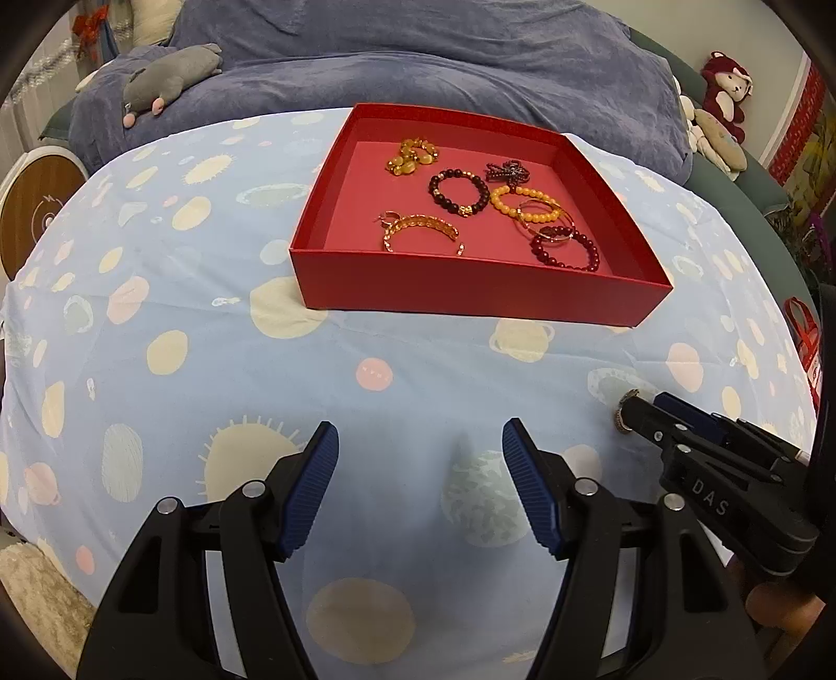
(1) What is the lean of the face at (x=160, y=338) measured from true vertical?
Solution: 90 deg.
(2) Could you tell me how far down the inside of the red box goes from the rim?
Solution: 0.048 m.
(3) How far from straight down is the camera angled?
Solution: 31 deg.
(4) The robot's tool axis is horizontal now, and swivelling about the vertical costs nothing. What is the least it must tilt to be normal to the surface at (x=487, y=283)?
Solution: 2 deg.
